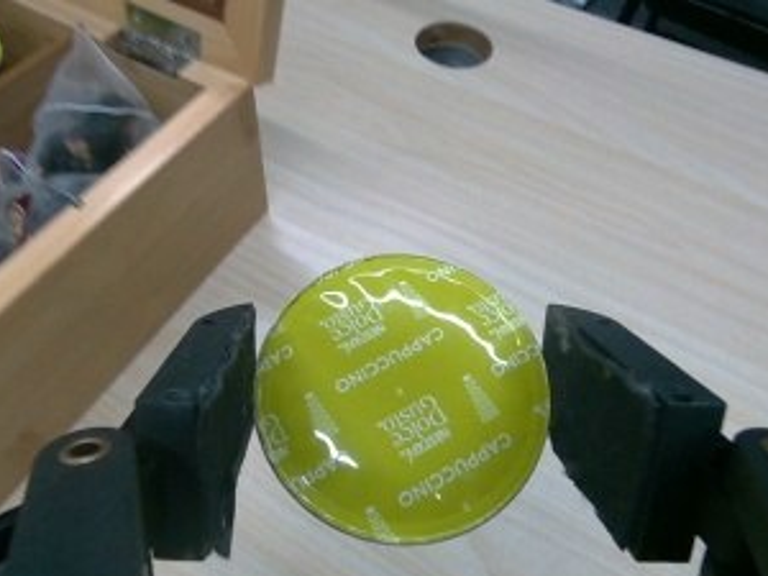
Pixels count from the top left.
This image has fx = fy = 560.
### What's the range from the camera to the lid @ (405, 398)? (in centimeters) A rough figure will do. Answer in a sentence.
The camera's distance to the lid @ (405, 398) comes out to 8 cm.

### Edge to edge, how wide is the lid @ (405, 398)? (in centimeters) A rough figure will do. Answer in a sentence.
The breadth of the lid @ (405, 398) is about 4 cm.

